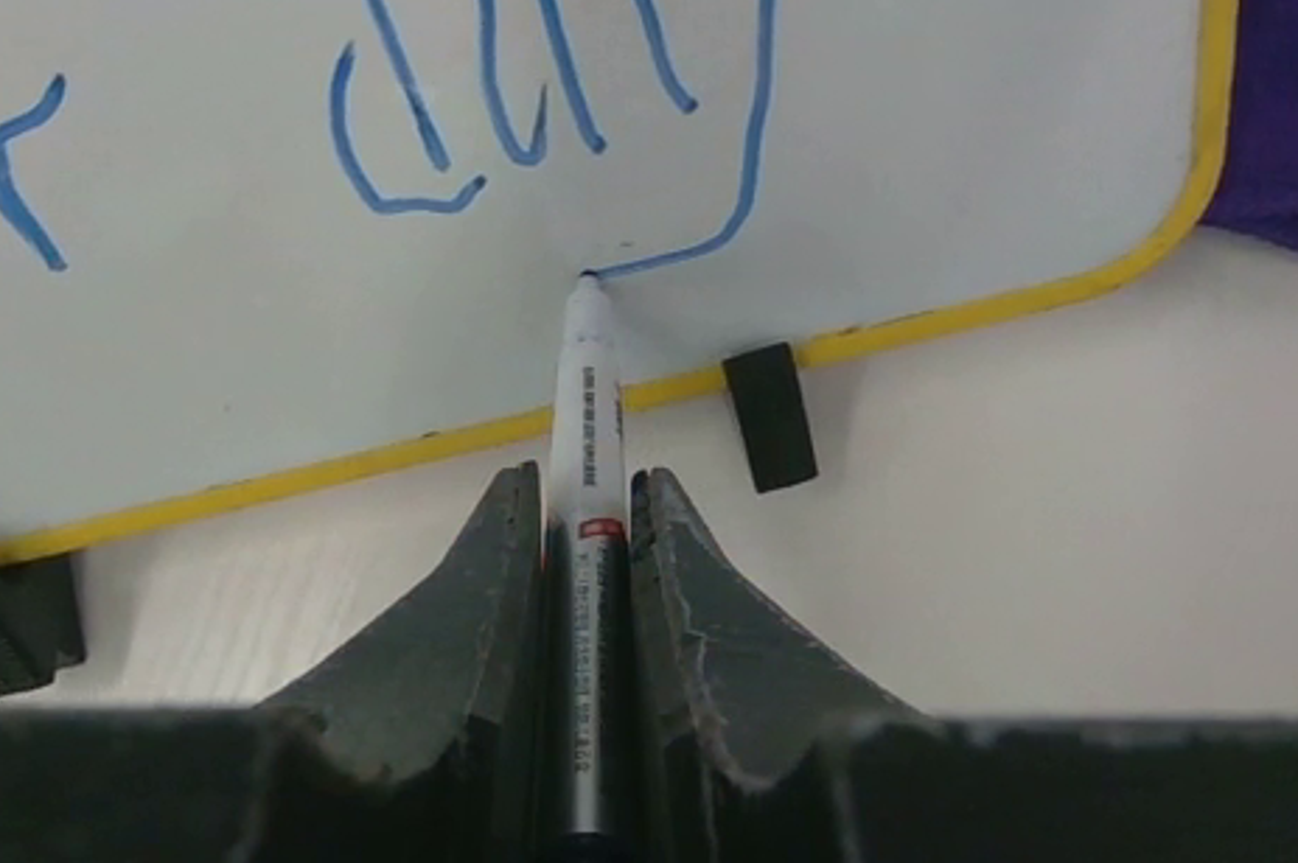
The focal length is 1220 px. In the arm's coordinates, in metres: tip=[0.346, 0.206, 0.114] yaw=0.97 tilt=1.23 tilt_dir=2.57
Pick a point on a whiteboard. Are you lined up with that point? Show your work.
Whiteboard: pixel (77, 49)
Spot straight below the gripper: (589, 491)
Error right in the image ≈ -0.082 m
Error up in the image ≈ 0.075 m
Image right, in the arm's axes = (cos(yaw), sin(yaw)) = (cos(0.97), sin(0.97)) = (0.565, 0.825)
Image up, in the arm's axes = (-sin(yaw), cos(yaw)) = (-0.825, 0.565)
Move = error right × image right + error up × image up = -0.082 × (0.565, 0.825) + 0.075 × (-0.825, 0.565) = (-0.108, -0.025) m
New position = tip + move = (0.346, 0.206) + (-0.108, -0.025) = (0.238, 0.181) m
Distance to move = √((-0.108)² + (-0.025)²) = 0.111 m
Lined up (within 0.02 m)? 0.111 ≥ 0.02, so no
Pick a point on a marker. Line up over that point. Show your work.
Marker: pixel (587, 805)
Spot straight below the gripper: (589, 491)
Error right in the image ≈ 0.004 m
Error up in the image ≈ -0.036 m
Image right, in the arm's axes = (cos(yaw), sin(yaw)) = (cos(0.97), sin(0.97)) = (0.565, 0.825)
Image up, in the arm's axes = (-sin(yaw), cos(yaw)) = (-0.825, 0.565)
Move = error right × image right + error up × image up = 0.004 × (0.565, 0.825) + (-0.036) × (-0.825, 0.565) = (0.032, -0.017) m
New position = tip + move = (0.346, 0.206) + (0.032, -0.017) = (0.378, 0.189) m
Distance to move = √(0.032² + (-0.017)²) = 0.036 m
Lined up to begin with (within 0.02 m)? 0.036 ≥ 0.02, so no
